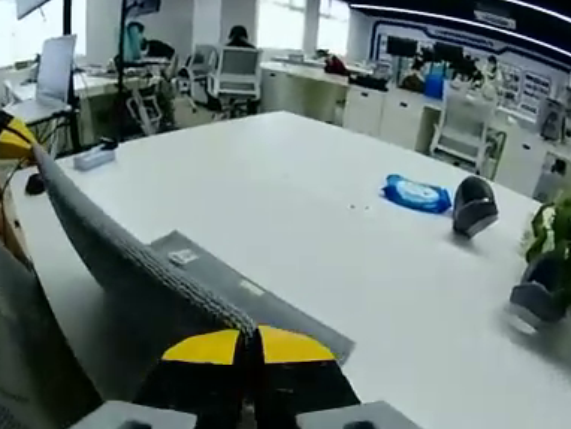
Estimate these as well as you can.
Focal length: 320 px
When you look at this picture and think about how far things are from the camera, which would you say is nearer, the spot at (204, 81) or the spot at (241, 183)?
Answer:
spot at (241, 183)
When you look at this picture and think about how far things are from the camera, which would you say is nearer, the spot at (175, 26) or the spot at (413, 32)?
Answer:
spot at (175, 26)
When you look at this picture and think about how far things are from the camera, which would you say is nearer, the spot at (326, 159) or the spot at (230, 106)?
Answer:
spot at (326, 159)
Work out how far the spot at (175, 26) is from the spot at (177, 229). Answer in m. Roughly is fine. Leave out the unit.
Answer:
4.9
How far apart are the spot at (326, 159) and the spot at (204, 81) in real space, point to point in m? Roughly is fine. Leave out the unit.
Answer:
3.6
